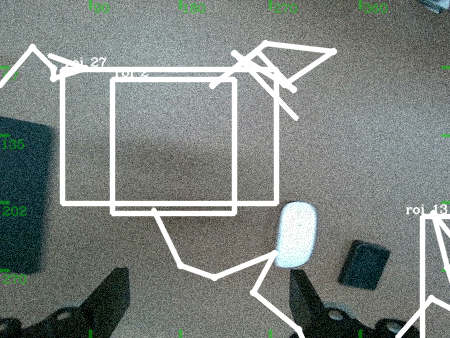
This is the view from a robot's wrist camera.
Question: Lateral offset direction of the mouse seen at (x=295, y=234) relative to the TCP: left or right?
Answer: Right

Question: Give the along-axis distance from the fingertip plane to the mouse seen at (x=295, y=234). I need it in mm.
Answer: 260 millimetres

